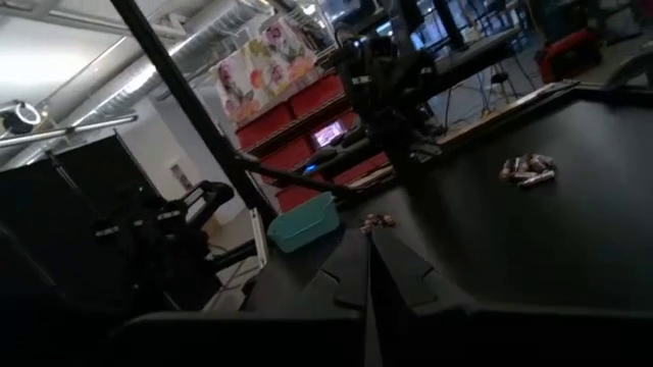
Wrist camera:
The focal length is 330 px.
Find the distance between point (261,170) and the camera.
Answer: 0.79 m
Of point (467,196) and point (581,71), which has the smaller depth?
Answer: point (467,196)
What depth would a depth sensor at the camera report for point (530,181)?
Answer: 0.46 m
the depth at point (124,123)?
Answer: 4.34 m
